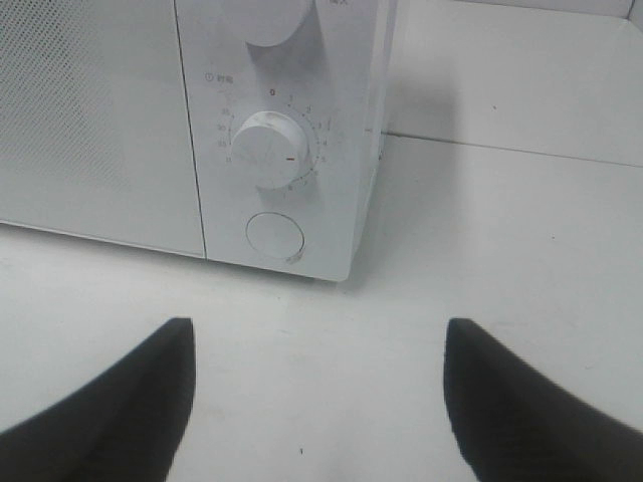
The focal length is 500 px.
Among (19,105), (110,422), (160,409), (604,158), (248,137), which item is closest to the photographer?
(110,422)

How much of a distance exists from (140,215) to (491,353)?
0.27m

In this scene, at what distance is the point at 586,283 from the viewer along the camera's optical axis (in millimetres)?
355

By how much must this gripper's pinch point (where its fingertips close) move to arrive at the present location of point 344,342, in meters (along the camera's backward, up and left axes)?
(-0.178, -0.041, -0.013)

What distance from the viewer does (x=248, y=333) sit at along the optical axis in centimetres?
29.9

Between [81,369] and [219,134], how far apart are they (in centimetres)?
14.7

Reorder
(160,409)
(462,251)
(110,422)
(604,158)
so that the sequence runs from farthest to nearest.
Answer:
(604,158) > (462,251) > (160,409) > (110,422)

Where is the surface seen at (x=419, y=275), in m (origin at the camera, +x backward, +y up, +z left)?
(-0.351, -0.038, -0.068)

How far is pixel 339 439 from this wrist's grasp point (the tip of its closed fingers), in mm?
149

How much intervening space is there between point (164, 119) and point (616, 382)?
292mm

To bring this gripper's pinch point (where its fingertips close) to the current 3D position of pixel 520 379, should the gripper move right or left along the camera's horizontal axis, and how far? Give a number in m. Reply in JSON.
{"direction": "right", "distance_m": 0.035}

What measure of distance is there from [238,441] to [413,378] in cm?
10.0

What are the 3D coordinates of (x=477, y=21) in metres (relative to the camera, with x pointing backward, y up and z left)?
(-0.908, 0.359, -0.279)

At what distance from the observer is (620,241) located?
39.9 centimetres

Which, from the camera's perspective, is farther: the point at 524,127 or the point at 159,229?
the point at 524,127

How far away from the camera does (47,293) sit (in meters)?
0.32

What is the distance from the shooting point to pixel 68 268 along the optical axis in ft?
1.10

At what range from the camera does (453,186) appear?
1.484 feet

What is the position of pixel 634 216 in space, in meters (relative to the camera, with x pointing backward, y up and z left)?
(-0.430, 0.004, -0.265)

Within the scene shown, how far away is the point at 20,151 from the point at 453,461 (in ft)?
0.98

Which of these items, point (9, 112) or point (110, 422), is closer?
point (110, 422)

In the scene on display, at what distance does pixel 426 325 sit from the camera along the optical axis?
31.3 centimetres

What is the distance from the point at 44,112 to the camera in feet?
0.95

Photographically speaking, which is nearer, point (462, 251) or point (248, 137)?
point (248, 137)

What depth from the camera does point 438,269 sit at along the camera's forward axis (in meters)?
0.36

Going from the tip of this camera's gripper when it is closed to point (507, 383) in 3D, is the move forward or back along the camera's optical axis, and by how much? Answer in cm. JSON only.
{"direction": "back", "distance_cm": 3.1}

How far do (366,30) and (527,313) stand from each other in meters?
0.21
